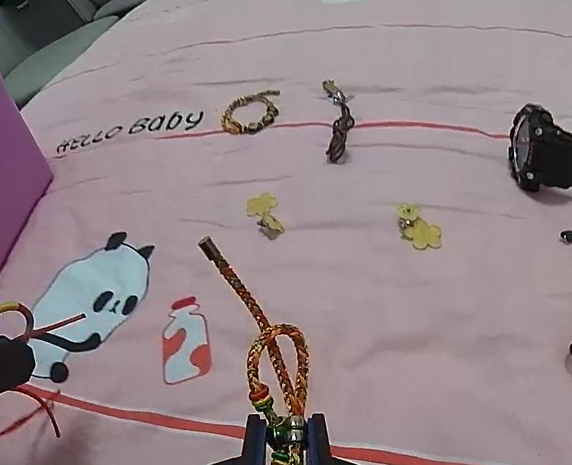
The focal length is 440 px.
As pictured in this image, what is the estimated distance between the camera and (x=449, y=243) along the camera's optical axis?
23.0cm

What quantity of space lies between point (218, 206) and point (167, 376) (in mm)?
126

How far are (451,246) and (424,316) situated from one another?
0.049m

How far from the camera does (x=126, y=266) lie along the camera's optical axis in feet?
0.913

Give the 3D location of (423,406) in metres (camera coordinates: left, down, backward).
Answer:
(-0.060, 0.072, -0.170)

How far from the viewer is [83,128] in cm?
47.4

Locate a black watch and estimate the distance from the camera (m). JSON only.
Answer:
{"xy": [567, 161], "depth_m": 0.226}

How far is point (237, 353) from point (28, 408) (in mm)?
138

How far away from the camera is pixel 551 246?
0.214 metres

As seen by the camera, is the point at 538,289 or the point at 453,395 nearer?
the point at 453,395

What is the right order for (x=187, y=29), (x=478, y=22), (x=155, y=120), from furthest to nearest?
1. (x=187, y=29)
2. (x=478, y=22)
3. (x=155, y=120)

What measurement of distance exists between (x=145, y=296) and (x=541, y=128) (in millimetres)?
261

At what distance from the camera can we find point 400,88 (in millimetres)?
364

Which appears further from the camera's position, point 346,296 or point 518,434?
point 346,296

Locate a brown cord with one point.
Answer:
[338, 128]

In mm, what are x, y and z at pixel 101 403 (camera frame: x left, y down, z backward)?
(100, 88, -207)

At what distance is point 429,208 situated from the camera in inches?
9.91

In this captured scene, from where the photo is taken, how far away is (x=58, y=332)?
0.253 meters

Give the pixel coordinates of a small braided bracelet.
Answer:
[249, 115]

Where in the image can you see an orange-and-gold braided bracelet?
(273, 354)

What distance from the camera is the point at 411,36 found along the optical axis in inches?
17.68
